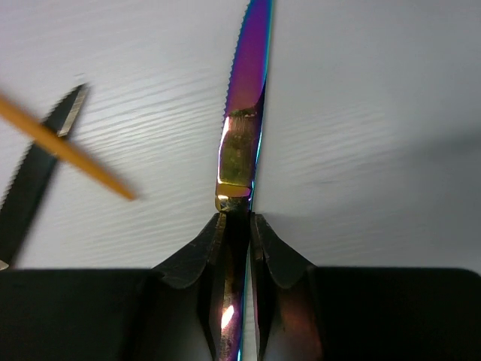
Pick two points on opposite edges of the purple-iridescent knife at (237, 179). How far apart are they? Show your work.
Physical span ≈ 1.8 cm
Endpoints: (217, 177), (254, 181)
Span in pixels = sqrt((254 - 217)^2 + (181 - 177)^2) = 37 px
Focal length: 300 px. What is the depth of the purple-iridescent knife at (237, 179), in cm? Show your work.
Distance = focal length * physical span / span in pixels = 300 * 1.8 / 37 = 14.6 cm
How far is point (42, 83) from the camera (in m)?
0.15
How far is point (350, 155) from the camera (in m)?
0.14
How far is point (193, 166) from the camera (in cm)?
15.0
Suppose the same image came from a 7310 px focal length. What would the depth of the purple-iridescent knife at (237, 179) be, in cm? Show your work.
Distance = focal length * physical span / span in pixels = 7310 * 1.8 / 37 = 355.6 cm
